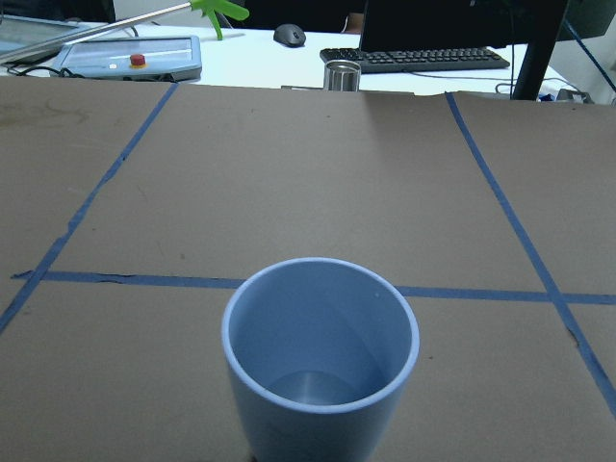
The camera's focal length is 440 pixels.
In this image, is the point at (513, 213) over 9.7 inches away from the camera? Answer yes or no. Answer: yes
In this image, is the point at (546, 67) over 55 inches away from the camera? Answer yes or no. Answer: no
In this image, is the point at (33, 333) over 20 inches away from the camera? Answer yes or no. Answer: no
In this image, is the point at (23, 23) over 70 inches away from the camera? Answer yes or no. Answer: no
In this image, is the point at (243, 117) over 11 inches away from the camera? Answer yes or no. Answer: yes
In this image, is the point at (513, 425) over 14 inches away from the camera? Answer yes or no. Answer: no
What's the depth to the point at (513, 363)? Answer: ~11.6 inches
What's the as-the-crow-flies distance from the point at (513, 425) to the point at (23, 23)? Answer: ~53.6 inches
